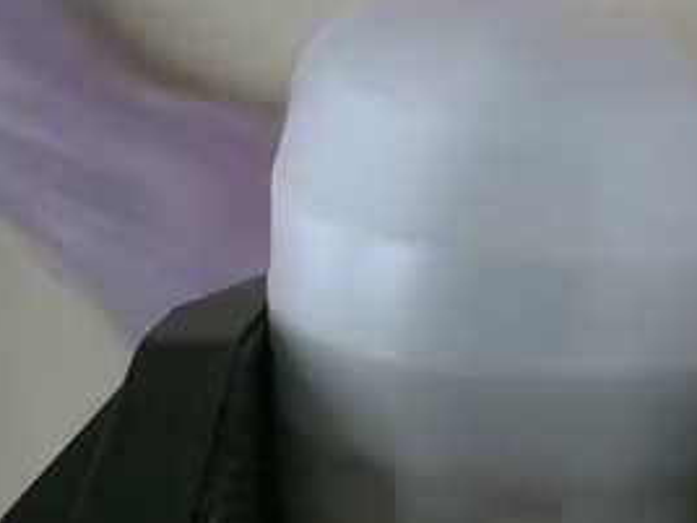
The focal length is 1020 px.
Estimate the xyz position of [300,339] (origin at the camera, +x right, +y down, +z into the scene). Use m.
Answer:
(-0.004, 0.006, 0.078)

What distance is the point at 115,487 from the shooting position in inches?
2.53

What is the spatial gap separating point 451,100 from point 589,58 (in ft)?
0.039

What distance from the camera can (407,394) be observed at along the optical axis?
7.3cm

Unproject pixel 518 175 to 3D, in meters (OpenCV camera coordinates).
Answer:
(0.012, -0.006, 0.072)

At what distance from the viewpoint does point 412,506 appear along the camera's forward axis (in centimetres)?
7.6

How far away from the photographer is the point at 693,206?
74mm

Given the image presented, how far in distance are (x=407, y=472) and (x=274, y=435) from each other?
1.4 centimetres

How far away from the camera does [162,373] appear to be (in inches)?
2.89

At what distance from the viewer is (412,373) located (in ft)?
0.240

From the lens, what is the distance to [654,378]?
0.239 ft

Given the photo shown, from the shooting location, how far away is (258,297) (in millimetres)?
87

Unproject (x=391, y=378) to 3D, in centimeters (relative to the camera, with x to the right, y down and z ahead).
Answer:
(0.3, 0.8, 7.4)

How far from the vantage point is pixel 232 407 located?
0.073 metres

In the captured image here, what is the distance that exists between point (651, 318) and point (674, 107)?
18 mm

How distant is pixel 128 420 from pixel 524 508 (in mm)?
29

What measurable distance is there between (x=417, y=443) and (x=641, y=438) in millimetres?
16
